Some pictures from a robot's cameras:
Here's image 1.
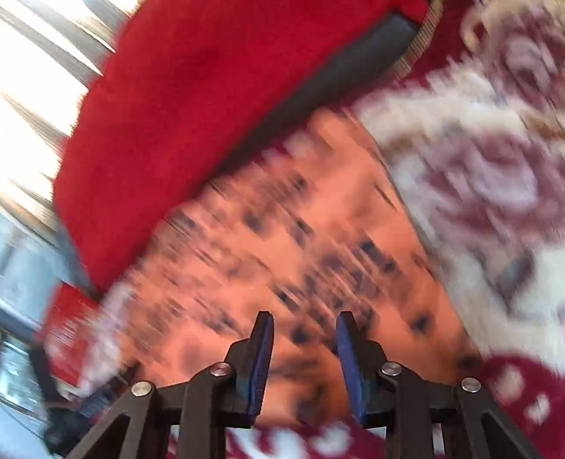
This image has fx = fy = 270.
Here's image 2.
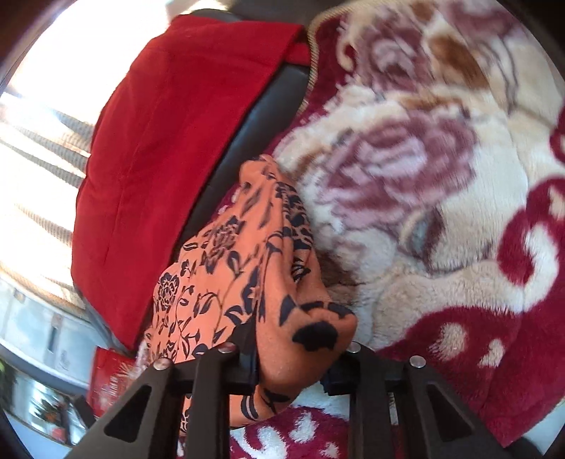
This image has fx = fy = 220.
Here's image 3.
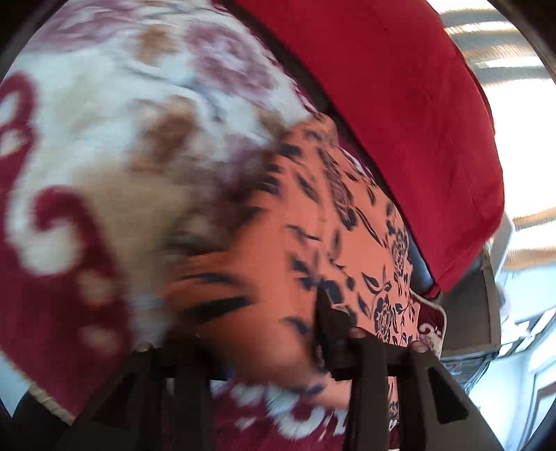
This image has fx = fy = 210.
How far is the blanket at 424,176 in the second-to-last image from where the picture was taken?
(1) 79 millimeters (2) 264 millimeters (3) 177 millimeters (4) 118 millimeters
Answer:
4
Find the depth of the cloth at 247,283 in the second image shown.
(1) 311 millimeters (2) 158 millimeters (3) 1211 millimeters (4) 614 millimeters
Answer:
2
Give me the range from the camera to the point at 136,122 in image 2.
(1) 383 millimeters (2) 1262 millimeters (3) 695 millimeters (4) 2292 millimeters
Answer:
1
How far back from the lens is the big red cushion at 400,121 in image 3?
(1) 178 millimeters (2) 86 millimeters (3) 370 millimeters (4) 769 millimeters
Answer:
3
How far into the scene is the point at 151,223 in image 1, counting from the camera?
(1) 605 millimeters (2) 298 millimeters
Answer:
1
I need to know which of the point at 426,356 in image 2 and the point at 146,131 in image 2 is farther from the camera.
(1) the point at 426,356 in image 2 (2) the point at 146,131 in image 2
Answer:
2
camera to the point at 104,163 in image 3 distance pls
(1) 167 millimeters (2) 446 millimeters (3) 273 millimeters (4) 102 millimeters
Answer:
4
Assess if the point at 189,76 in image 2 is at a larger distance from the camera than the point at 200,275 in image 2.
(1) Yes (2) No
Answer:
1
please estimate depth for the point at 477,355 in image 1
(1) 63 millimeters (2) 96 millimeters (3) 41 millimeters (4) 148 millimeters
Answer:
2
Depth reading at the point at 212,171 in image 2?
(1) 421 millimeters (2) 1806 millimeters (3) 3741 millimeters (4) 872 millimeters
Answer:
1
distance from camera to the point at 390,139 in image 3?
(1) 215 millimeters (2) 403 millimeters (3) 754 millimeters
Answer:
2
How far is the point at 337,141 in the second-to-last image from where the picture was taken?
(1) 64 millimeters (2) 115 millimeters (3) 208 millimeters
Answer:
3
